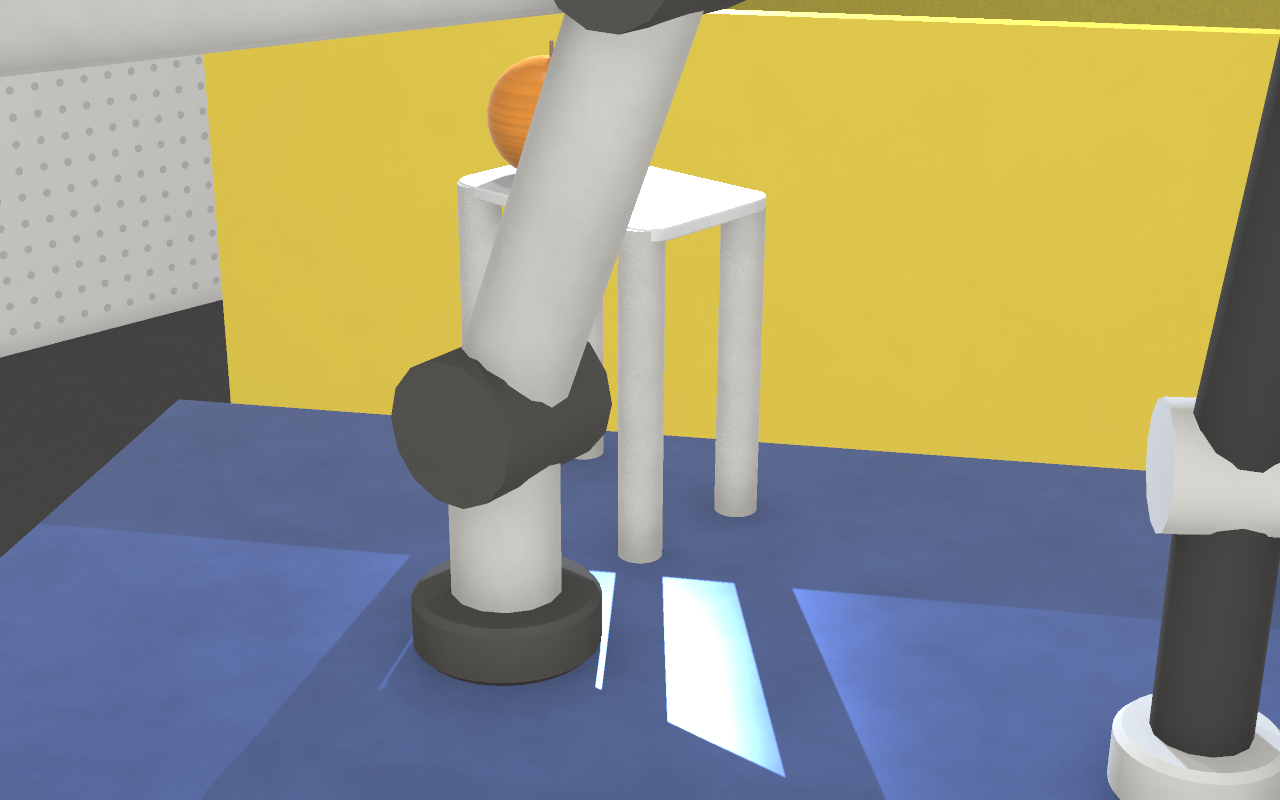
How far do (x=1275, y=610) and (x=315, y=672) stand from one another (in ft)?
1.840

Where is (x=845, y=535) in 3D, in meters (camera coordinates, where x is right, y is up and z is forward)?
(0.132, -0.087, 1.200)

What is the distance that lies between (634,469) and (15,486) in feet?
7.475

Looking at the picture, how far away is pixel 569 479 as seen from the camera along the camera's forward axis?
1.281 m

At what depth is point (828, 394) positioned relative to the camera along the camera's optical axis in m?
1.455

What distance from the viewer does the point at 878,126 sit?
1.373 metres

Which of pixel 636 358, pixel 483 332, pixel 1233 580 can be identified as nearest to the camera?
pixel 1233 580

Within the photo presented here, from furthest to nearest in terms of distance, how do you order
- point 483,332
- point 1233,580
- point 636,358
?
point 636,358, point 483,332, point 1233,580

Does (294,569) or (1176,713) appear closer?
(1176,713)

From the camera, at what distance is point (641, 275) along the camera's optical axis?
1.093m

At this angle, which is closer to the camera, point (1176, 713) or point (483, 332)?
point (1176, 713)

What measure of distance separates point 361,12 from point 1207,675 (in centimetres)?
50.6

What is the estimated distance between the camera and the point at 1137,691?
1.019 m

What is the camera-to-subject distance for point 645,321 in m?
1.104

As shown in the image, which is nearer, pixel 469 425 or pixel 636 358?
pixel 469 425

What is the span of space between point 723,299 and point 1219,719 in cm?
42.5

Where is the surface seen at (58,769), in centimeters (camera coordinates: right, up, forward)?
(-29.2, -18.6, 94.1)

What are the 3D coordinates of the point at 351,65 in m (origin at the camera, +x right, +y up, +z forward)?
(-0.220, 0.255, 1.428)

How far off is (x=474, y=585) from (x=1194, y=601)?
1.249 feet

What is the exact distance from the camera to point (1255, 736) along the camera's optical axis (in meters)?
0.910

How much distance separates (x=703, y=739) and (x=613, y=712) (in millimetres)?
54

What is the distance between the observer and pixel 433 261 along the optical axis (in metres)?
1.474

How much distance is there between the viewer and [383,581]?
1.136 meters
